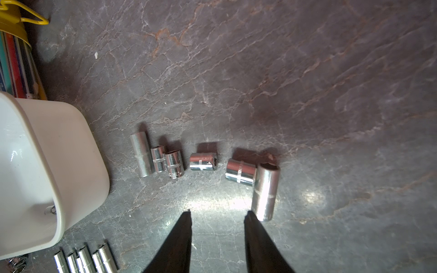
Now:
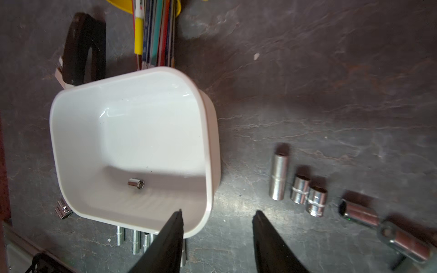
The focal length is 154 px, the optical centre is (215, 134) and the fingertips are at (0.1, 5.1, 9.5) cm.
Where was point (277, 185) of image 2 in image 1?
[142, 162]
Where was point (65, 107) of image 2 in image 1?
out of view
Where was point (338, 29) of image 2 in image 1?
[137, 6]
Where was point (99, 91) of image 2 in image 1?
out of view
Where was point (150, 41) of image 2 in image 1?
[3, 75]
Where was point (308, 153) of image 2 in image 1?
[160, 123]
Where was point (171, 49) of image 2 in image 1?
[29, 76]
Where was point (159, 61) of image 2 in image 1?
[16, 90]
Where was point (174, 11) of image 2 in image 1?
[21, 43]
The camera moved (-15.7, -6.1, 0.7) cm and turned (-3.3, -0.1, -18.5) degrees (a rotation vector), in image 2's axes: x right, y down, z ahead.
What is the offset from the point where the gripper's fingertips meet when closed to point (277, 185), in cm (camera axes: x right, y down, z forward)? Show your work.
Same point in image 1: (142, 162)
Lens distortion: small
With the camera's turn undone = (142, 162) rotated by (3.3, 0.1, 18.5) degrees = (139, 129)
Parallax in x = 139 - 277 = -138 px
Pixels from centre = 139 - 215 = -76 px
Depth = (focal length * move right - pixels from centre * move ahead) / parallax = (154 * (-15.7) - (-76) * 0.7) / (-138) = (-2417.8 - (-53.2)) / (-138) = -2364.6 / (-138) = 17.1 cm
Right of the camera: about 6.9 cm
Down from the camera: about 5.3 cm
From the fingertips = (right, down, depth) - fingertips = (6.9, 5.3, 17.1) - (0.1, 5.1, 9.5) = (6.8, 0.2, 7.6) cm
Is that point where the fingertips would close? no
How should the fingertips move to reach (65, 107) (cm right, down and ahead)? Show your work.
Same point in image 1: out of view, so can't triangulate
Estimated depth: about 21.8 cm
Right of the camera: about -21.4 cm
Down from the camera: about -3.6 cm
From the fingertips = (right, down, depth) - fingertips = (-21.4, -3.6, 21.8) - (0.1, 5.1, 9.5) = (-21.5, -8.7, 12.3) cm
Is that point where the fingertips would close? no
